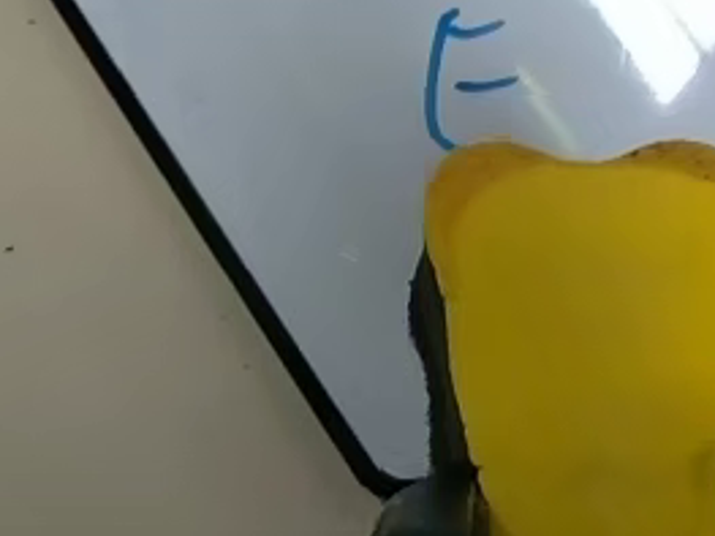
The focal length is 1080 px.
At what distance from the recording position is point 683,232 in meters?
0.092

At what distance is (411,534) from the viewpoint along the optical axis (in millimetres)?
78

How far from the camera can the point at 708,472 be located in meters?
0.087

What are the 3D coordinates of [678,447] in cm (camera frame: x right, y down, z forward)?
(2.7, 1.5, 8.7)

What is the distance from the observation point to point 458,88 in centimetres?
22.2

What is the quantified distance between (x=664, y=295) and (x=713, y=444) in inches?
0.53

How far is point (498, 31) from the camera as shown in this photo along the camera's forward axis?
0.220 metres

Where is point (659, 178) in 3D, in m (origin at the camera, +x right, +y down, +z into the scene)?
(0.027, -0.008, 0.094)

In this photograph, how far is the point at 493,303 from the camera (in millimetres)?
94

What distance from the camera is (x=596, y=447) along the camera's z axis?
0.289 feet

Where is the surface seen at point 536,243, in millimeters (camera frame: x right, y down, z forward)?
(16, -2, 93)

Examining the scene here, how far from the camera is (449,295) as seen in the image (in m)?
0.096

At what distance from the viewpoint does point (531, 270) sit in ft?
0.305
